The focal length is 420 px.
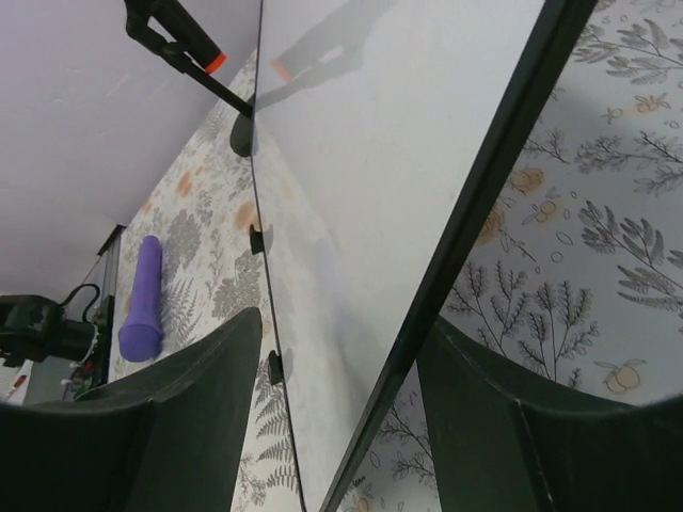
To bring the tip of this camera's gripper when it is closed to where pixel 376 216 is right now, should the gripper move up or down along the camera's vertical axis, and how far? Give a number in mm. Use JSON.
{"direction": "up", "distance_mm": 33}

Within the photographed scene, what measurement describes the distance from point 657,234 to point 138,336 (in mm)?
511

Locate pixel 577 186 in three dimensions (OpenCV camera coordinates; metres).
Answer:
(0.133, -0.042, 0.234)

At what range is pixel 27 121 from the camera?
726 millimetres

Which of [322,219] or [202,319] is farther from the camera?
[202,319]

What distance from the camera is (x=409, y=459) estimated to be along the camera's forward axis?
240mm

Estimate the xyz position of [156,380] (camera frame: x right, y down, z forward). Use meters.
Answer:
(-0.036, 0.023, 0.081)

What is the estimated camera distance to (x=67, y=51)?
685 millimetres

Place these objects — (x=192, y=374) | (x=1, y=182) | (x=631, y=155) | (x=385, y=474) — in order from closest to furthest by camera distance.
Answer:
(x=192, y=374) → (x=631, y=155) → (x=385, y=474) → (x=1, y=182)

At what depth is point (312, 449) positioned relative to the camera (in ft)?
0.705

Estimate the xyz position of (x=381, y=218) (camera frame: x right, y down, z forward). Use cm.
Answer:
(1.2, -1.3, 12.6)

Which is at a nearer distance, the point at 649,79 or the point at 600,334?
the point at 600,334

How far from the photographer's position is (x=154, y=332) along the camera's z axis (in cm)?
51.7

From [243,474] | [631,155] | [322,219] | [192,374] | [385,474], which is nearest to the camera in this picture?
[192,374]

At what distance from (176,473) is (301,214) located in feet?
0.593

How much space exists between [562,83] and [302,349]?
234 mm

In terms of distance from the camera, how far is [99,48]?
0.696m

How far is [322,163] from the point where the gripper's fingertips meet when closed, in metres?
0.080

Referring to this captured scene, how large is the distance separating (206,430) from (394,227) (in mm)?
69

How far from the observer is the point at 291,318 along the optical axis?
0.271 metres

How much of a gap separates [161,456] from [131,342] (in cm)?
49.3

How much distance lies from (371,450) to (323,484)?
3.04 inches

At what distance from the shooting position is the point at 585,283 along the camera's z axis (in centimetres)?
21.1

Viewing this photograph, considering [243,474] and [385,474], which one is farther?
[243,474]

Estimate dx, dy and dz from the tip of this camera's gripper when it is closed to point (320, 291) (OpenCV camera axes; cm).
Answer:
(-0.9, -0.4, 5.1)

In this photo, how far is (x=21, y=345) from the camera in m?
0.598

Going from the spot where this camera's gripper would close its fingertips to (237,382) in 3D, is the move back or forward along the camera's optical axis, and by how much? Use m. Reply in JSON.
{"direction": "back", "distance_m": 0.036}
